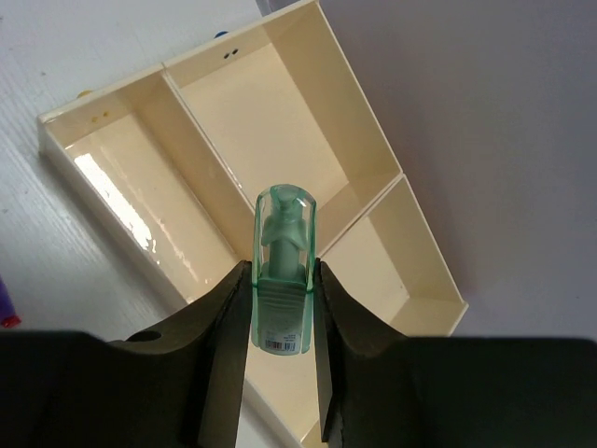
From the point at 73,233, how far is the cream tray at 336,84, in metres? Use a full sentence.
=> A straight line from the point at 73,233 to the cream tray at 336,84 would be 0.243 metres long.
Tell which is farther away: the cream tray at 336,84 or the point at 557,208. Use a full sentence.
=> Comparing the point at 557,208 and the cream tray at 336,84, the more distant object is the cream tray at 336,84.
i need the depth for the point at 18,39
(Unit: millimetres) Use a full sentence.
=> The point at 18,39 has a depth from the camera of 234 millimetres.
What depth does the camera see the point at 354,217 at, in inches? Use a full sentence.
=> Seen from the camera, the point at 354,217 lies at a depth of 12.0 inches.
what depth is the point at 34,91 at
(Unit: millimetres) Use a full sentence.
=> The point at 34,91 is at a depth of 238 millimetres.
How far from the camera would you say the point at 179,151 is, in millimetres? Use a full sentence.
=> From the lens, the point at 179,151 is about 264 millimetres away.
